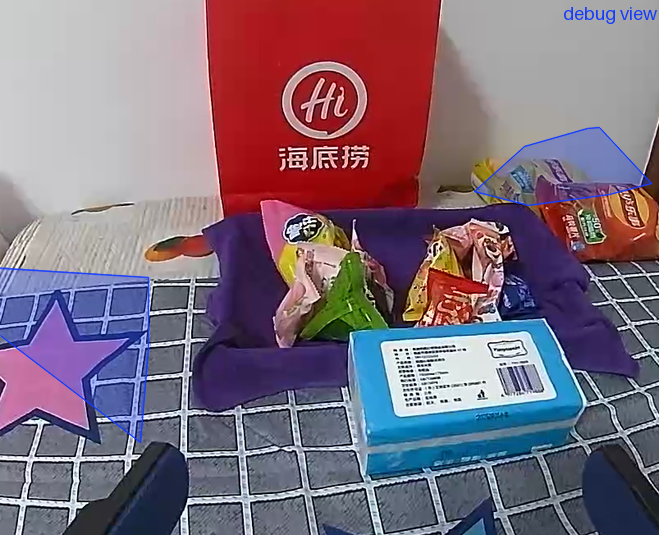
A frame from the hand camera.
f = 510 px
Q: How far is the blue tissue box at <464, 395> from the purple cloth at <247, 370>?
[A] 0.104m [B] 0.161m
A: B
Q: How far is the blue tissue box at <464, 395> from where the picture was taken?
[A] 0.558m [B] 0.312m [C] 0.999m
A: B
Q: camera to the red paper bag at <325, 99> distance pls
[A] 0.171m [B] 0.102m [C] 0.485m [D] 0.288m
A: C
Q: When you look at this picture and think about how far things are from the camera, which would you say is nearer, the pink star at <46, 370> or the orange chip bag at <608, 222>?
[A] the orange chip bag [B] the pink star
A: B
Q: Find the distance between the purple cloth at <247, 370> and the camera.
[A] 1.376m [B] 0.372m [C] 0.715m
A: B
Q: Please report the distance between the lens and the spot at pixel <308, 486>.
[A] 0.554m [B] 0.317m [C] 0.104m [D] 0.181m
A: B
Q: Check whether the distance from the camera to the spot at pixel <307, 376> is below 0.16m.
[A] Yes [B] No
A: B
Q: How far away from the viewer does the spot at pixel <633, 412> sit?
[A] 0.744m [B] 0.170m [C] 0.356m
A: C
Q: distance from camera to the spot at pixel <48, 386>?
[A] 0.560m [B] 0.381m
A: B
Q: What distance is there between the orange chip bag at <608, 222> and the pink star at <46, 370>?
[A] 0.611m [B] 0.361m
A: A
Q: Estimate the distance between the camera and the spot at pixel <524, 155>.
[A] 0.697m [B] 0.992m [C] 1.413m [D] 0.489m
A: A
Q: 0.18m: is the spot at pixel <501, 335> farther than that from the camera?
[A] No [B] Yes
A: B
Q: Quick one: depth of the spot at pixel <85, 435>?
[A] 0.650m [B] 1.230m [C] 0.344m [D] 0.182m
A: C
